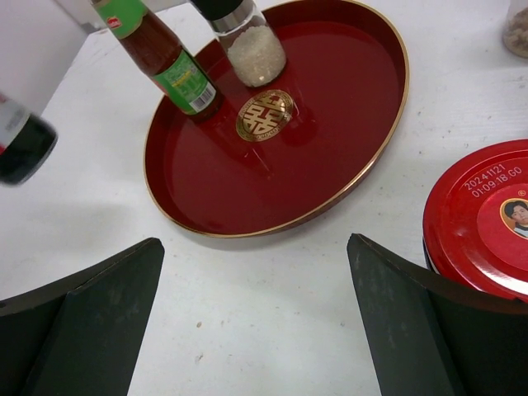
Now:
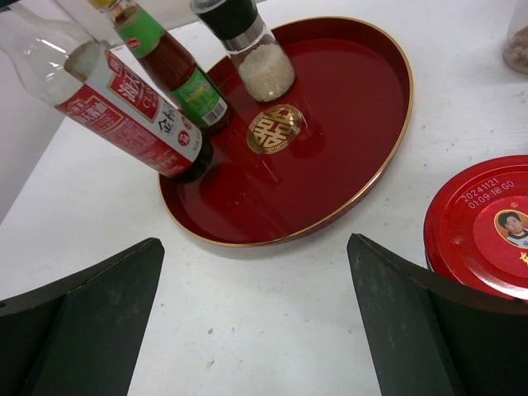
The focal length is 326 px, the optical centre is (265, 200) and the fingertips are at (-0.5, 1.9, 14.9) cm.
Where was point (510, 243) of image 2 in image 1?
[518, 235]
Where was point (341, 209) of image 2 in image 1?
[334, 199]
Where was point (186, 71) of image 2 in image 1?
[172, 54]
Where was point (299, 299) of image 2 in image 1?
[290, 292]
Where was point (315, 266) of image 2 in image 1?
[307, 257]
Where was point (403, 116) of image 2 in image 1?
[398, 102]
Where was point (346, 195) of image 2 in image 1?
[339, 185]
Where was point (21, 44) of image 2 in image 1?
out of view
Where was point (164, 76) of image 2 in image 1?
[148, 59]
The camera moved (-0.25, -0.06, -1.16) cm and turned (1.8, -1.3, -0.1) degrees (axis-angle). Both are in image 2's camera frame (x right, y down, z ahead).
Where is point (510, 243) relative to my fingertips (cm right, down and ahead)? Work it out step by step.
Same point in image 1: (518, 235)
Lens distortion: small
Corrected for the turn = (518, 235) rotated by (-1.8, 1.3, 0.1) degrees = (531, 247)
Parallax in x = 531 − 510 = 21 px
Pixels from centre = 531 − 265 = 266 px
Depth = (focal length × move right − pixels from centre × move ahead) / parallax = (326 × (-0.25) − 266 × (-1.16)) / 21 = (-81.5 − (-308.56)) / 21 = 227.06 / 21 = 10.8 cm
Right of the camera ≈ 8.3 cm
Down from the camera ≈ 1.5 cm
Offset = (right, down, depth) − fingertips = (8.3, 1.5, 10.8) − (-0.5, 1.9, 14.9) = (8.8, -0.4, -4.1) cm
Would closing now pinch that exact spot? no
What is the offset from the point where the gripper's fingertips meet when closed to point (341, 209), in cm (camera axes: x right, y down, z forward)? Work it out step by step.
Same point in image 1: (334, 199)
Lens distortion: small
Corrected for the turn = (334, 199) rotated by (-1.8, 1.3, 0.1) degrees = (342, 209)
Parallax in x = 342 − 341 = 1 px, too small to triangulate
Depth ≈ 27.0 cm
Right of the camera = (x − centre x) × depth / focal length = (341 − 265) × 27.0 / 326 = 6.3 cm
Down from the camera = (y − centre y) × depth / focal length = (209 − 200) × 27.0 / 326 = 0.7 cm
Offset = (right, down, depth) − fingertips = (6.3, 0.7, 27.0) − (-0.5, 1.9, 14.9) = (6.8, -1.2, 12.1) cm
Would closing now pinch that exact spot? no
